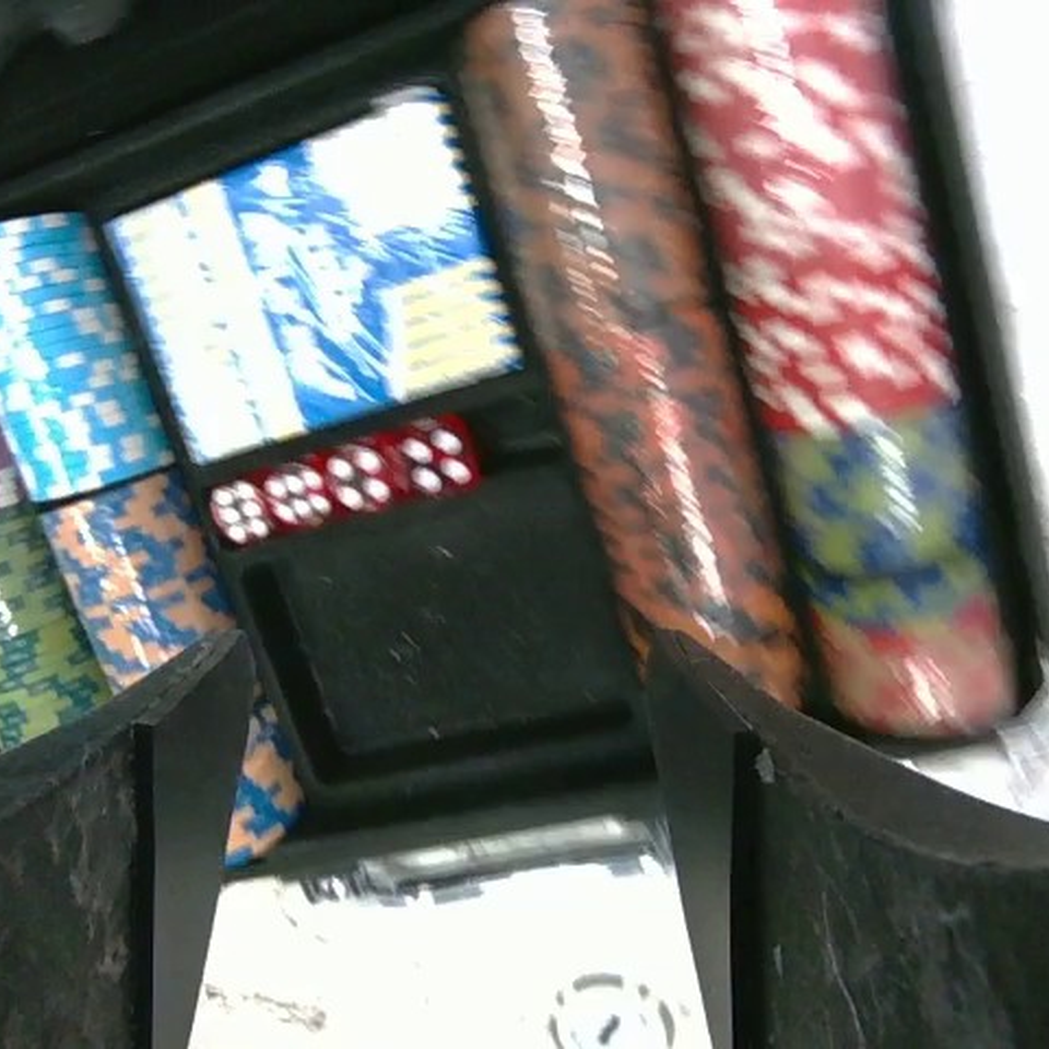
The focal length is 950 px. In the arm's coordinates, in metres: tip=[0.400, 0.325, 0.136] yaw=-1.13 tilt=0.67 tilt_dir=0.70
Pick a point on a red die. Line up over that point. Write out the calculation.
Red die: at (431, 446)
Going straight down, the gripper lands at: (550, 507)
Error right in the image ≈ -0.029 m
Error up in the image ≈ 0.018 m
Image right, in the arm's axes = (cos(yaw), sin(yaw)) = (cos(-1.13), sin(-1.13)) = (0.427, -0.904)
Image up, in the arm's axes = (-sin(yaw), cos(yaw)) = (0.904, 0.427)
Move = error right × image right + error up × image up = -0.029 × (0.427, -0.904) + 0.018 × (0.904, 0.427) = (0.004, 0.034) m
Target = tip + move = (0.400, 0.325) + (0.004, 0.034) = (0.404, 0.359) m
Length of the move = √(0.004² + 0.034²) = 0.034 m
Lined up to begin with (within 0.02 m)? 0.034 ≥ 0.02, so no
